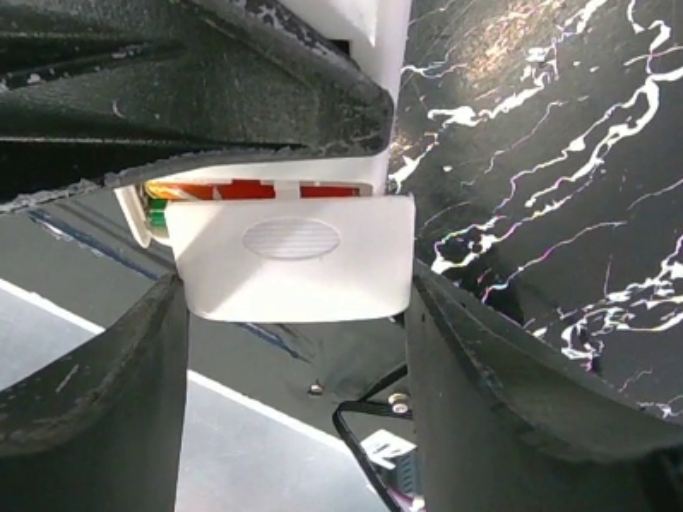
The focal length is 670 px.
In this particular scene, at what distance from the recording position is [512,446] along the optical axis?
0.070 meters

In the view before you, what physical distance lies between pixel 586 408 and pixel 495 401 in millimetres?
10

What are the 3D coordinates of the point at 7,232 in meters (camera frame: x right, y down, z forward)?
(-0.179, -0.013, 0.350)

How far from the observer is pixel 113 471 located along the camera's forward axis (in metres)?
0.080

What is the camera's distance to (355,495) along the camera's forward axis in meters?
0.548

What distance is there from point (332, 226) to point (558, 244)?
251 millimetres

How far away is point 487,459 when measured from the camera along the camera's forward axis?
7.9 centimetres

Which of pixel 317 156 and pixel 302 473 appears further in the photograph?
pixel 302 473

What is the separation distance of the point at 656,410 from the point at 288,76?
1.472 feet

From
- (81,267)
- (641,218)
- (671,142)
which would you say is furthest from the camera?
(81,267)

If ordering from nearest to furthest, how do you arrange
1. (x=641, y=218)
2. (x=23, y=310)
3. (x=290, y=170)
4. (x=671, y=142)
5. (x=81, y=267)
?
(x=290, y=170), (x=671, y=142), (x=641, y=218), (x=81, y=267), (x=23, y=310)

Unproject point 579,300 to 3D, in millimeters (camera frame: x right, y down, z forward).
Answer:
(134, 25, 388)

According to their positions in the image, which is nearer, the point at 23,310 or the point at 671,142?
the point at 671,142

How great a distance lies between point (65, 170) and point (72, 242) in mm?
275

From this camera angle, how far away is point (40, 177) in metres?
0.099

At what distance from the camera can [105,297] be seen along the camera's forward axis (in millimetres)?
385

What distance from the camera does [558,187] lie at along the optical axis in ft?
1.083

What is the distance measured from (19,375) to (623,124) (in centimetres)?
39.5

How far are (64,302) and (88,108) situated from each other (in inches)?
12.71

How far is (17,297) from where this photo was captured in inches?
15.22

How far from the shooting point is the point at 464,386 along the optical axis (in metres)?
0.090

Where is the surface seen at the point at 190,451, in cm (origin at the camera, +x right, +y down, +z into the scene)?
(-11.2, 14.4, 50.4)

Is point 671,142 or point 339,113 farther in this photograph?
point 671,142
